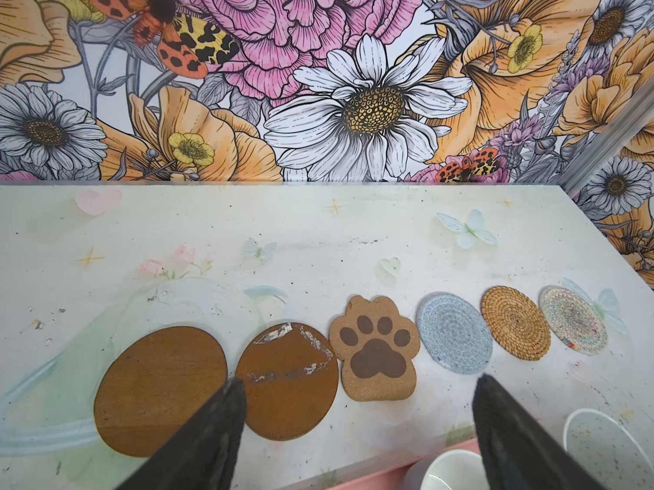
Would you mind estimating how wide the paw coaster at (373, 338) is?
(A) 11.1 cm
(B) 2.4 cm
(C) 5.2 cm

(A)

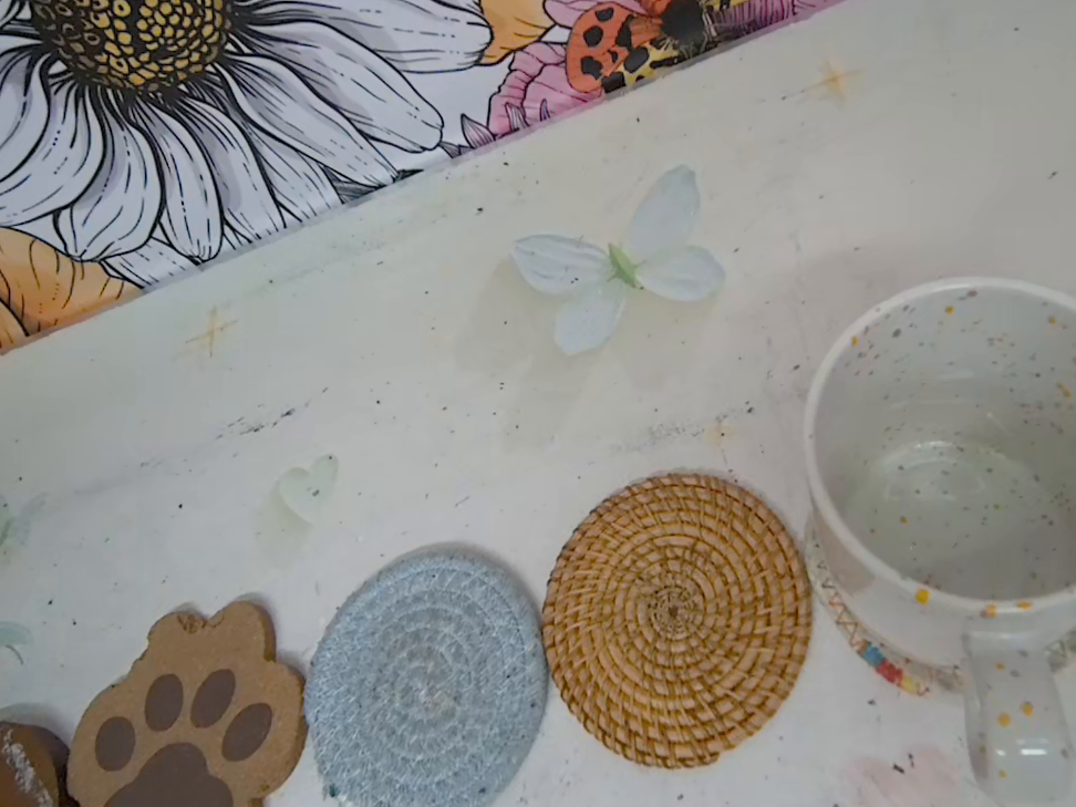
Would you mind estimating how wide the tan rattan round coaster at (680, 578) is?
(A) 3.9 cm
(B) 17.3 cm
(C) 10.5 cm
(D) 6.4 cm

(C)

